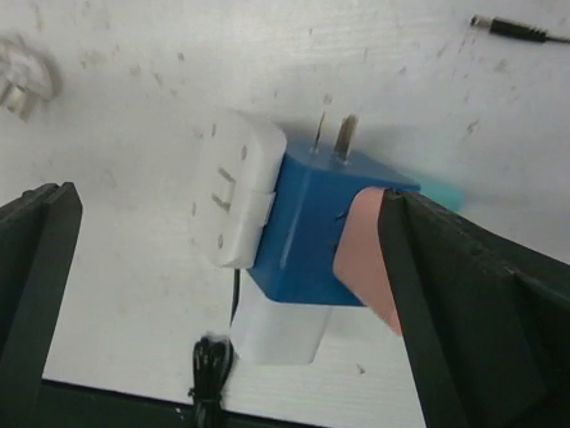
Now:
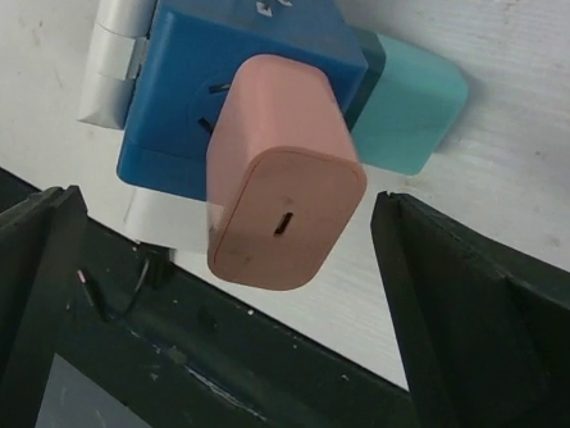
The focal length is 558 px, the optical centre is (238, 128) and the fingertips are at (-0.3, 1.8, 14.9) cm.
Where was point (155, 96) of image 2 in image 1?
[298, 229]
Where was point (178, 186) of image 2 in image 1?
[312, 297]
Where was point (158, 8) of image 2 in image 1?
[284, 170]
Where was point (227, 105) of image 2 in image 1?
[347, 227]
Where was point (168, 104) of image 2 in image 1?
[306, 234]
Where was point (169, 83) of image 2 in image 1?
[308, 218]
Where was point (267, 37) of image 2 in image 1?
[365, 176]
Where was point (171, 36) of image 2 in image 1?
[309, 185]
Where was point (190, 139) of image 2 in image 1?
[320, 259]
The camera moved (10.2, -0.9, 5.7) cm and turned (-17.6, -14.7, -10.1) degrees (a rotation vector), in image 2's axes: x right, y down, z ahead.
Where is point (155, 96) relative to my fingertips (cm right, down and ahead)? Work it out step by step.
Match in image 1: (298, 229)
Lens distortion: small
With the camera's turn undone = (298, 229) rotated by (17.6, 14.7, 10.1) degrees = (445, 80)
Shift in x = 445 - 155 = 290 px
Pixels from centre = 445 - 238 = 207 px
Depth = (focal length × move right - pixels from centre × move ahead) / shift = (558 × 10.2 - 207 × 5.7) / 290 = (5691.6 - 1179.9) / 290 = 4511.7 / 290 = 15.6 cm
Right of the camera = (x - centre x) × depth / focal length = (155 - 238) × 15.6 / 558 = -2.3 cm
Down from the camera = (y - centre y) × depth / focal length = (96 - 128) × 15.6 / 558 = -0.9 cm
From the fingertips = (right, down, depth) - fingertips = (-2.3, -0.9, 15.6) - (-0.3, 1.8, 14.9) = (-2.0, -2.7, 0.7) cm
If I closed now, would that point be between the fingertips? no
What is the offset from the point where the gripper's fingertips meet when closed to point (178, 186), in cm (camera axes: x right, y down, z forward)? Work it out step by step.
Match in image 1: (312, 297)
Lens distortion: small
With the camera's turn undone = (312, 297) rotated by (17.6, 14.7, 10.1) degrees = (442, 149)
Shift in x = 442 - 178 = 264 px
Pixels from centre = 442 - 238 = 204 px
Depth = (focal length × move right - pixels from centre × move ahead) / shift = (558 × 10.2 - 204 × 5.7) / 264 = (5691.6 - 1162.8) / 264 = 4528.8 / 264 = 17.2 cm
Right of the camera = (x - centre x) × depth / focal length = (178 - 238) × 17.2 / 558 = -1.8 cm
Down from the camera = (y - centre y) × depth / focal length = (186 - 128) × 17.2 / 558 = 1.8 cm
From the fingertips = (right, down, depth) - fingertips = (-1.8, 1.8, 17.2) - (-0.3, 1.8, 14.9) = (-1.5, 0.0, 2.3) cm
If I closed now, would that point be between the fingertips? maybe
